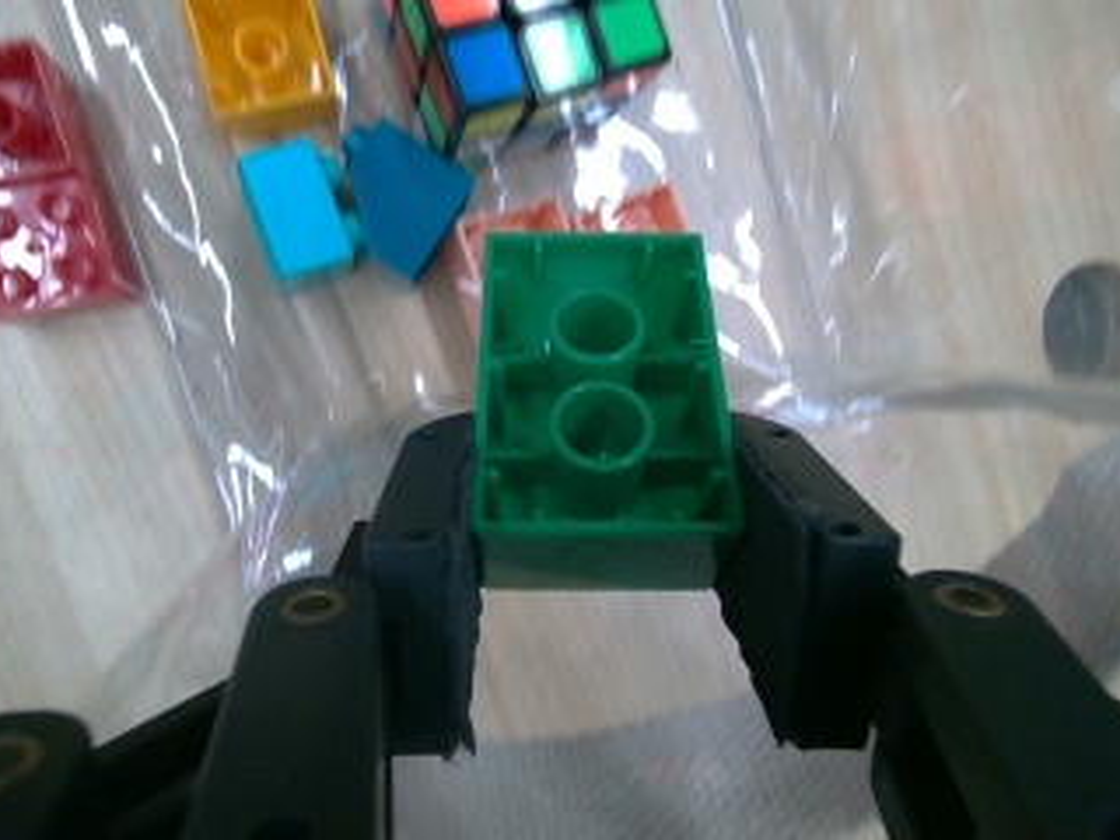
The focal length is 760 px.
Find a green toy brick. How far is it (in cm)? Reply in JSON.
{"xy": [603, 481], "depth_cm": 8.4}
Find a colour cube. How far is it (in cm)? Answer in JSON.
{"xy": [523, 68], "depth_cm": 17.4}
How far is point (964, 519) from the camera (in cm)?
27.6
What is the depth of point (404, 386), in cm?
22.9
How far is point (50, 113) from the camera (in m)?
0.188
